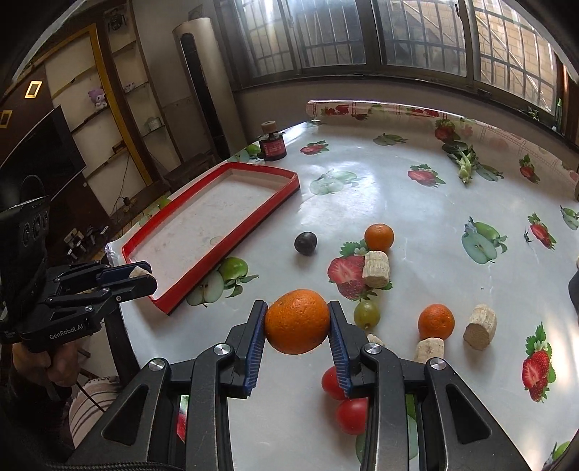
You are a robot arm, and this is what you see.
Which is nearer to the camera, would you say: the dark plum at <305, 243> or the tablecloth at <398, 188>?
the dark plum
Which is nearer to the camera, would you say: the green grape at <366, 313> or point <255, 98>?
the green grape at <366, 313>
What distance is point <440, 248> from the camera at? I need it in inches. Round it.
Approximately 9 inches.
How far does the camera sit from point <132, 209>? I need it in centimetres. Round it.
About 152 centimetres.
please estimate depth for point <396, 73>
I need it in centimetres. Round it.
About 95 centimetres from the camera.
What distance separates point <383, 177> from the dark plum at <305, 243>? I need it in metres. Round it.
Best guess: 0.22 metres.
